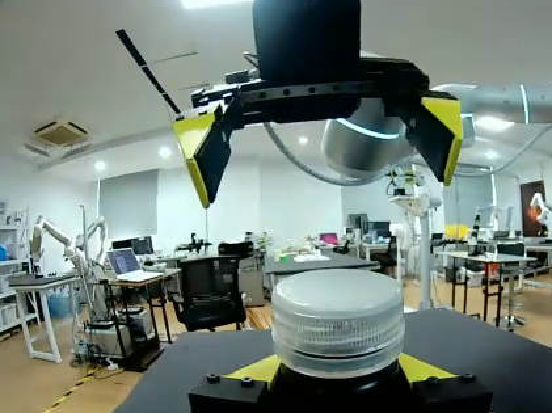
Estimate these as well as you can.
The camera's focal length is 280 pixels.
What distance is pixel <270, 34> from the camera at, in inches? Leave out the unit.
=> 6.0
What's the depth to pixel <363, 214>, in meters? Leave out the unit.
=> 4.541
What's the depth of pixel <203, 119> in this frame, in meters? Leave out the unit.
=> 0.143
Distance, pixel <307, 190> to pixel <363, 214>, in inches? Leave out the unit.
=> 43.2
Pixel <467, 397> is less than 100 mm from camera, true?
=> yes
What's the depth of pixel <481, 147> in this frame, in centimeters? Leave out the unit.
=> 396.3
